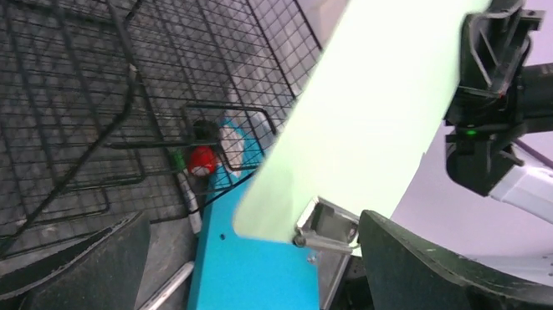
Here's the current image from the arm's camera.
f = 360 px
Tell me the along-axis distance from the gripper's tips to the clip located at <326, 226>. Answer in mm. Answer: 23 millimeters
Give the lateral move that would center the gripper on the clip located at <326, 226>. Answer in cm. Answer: 3.9 centimeters to the right
